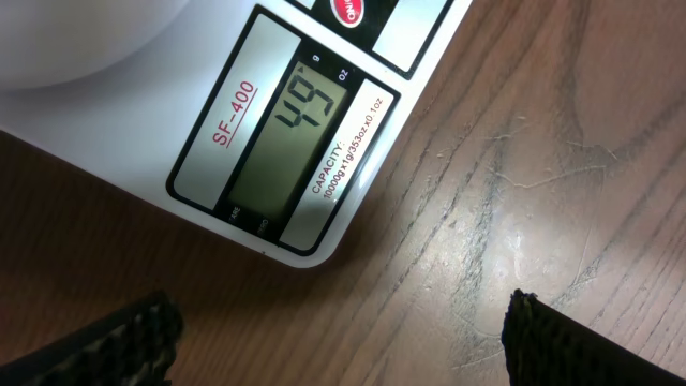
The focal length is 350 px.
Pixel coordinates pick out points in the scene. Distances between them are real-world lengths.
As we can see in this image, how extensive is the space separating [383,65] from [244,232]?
0.077 meters

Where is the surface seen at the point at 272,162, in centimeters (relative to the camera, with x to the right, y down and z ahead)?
(-2.5, -1.1, 12.2)

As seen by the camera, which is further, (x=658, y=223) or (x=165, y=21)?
(x=658, y=223)

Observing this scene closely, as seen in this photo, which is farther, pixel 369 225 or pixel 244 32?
pixel 369 225

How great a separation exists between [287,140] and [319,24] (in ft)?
0.133

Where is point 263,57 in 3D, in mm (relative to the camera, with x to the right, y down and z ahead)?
(-27, -45, 115)

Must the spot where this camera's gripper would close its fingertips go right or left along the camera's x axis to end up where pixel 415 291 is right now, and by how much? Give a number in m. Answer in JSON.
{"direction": "right", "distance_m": 0.032}

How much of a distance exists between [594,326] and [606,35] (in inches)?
5.14

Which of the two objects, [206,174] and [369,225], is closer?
[206,174]

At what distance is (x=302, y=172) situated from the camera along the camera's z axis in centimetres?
12.5

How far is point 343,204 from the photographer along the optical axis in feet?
0.427

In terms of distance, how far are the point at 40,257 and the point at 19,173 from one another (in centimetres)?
3.4

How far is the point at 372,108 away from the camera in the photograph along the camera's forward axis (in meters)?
0.125

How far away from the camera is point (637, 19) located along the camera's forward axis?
0.146 metres

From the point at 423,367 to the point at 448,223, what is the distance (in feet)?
0.220

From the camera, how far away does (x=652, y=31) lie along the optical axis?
0.147m

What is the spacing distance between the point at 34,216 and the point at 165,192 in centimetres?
6.4

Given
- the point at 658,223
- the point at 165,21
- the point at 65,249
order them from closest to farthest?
the point at 165,21
the point at 65,249
the point at 658,223

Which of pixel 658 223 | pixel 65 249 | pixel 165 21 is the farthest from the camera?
pixel 658 223

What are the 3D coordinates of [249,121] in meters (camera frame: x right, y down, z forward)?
(-0.033, -0.024, 0.118)

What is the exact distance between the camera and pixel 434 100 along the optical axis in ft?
0.469

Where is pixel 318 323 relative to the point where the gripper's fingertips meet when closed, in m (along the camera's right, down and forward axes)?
(-0.010, 0.022, 0.056)

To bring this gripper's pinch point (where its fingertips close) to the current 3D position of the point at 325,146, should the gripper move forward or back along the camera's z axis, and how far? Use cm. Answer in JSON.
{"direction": "forward", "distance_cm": 2.9}

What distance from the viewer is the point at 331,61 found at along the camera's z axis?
0.392ft

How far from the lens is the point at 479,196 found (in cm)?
15.0

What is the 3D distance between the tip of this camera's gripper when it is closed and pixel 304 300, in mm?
58

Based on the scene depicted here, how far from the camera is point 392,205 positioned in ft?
0.482
